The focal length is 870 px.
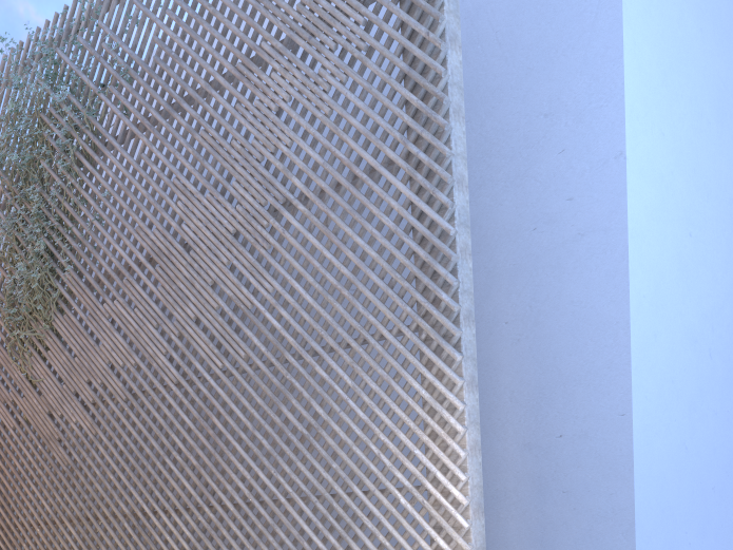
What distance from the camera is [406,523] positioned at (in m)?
4.28

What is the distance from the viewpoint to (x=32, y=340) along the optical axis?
21.7 ft

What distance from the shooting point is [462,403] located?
13.8 feet

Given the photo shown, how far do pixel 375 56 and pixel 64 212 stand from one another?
2.26 meters

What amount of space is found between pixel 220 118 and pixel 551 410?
95.5 inches

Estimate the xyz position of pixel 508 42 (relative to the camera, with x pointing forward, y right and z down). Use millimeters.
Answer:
(5639, 764, -1146)

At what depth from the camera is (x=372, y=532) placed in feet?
14.4

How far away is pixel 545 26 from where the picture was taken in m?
5.48

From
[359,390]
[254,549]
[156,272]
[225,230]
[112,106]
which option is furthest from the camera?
[112,106]

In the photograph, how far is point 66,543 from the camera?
244 inches

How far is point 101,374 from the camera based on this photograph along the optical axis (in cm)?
600

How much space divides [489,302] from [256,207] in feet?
4.67

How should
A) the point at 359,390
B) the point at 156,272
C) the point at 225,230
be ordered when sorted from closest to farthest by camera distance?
the point at 359,390
the point at 225,230
the point at 156,272

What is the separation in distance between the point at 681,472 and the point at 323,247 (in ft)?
7.67

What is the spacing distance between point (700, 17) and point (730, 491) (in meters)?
2.61

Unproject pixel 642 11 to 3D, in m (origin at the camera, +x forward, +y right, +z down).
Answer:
(5.31, 1.38, -1.20)

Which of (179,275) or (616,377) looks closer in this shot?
(616,377)

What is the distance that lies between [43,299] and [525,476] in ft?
12.1

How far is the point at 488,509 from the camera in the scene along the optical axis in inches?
205

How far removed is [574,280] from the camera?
16.6 feet

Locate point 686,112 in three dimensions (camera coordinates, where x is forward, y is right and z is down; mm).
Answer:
(5545, 1733, -791)

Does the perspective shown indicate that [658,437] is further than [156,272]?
No

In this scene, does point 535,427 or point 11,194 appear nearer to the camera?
point 535,427
